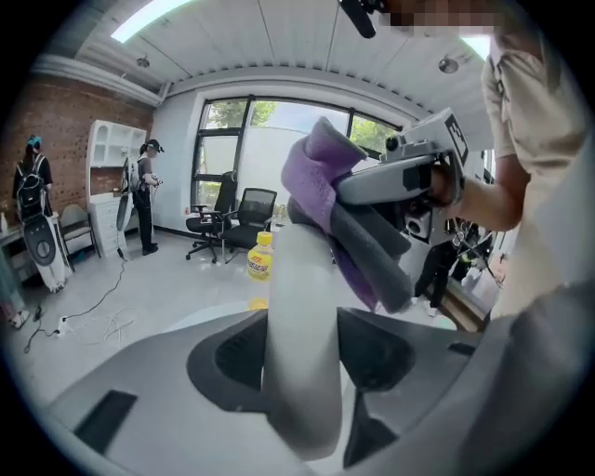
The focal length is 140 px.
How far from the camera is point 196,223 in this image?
156.3 centimetres

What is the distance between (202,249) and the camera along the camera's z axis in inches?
74.24

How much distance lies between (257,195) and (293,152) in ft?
6.191

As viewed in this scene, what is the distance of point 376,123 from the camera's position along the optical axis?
1822 mm

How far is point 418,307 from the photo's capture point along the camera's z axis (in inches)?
53.16

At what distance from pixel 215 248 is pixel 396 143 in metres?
2.388

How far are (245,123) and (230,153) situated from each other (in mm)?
593

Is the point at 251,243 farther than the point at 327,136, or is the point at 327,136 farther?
the point at 251,243

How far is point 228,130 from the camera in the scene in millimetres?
1896

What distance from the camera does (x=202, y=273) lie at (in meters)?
1.401

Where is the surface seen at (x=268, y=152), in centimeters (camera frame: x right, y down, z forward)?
(-52.9, -146.2, 206.8)

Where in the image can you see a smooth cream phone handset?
(299, 308)

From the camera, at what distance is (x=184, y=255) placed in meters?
1.638

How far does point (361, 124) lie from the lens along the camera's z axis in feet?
6.071

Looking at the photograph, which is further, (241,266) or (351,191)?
(241,266)

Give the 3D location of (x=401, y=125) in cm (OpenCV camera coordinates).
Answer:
(175.2, -199.4, 168.6)

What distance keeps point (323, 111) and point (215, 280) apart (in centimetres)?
293.8
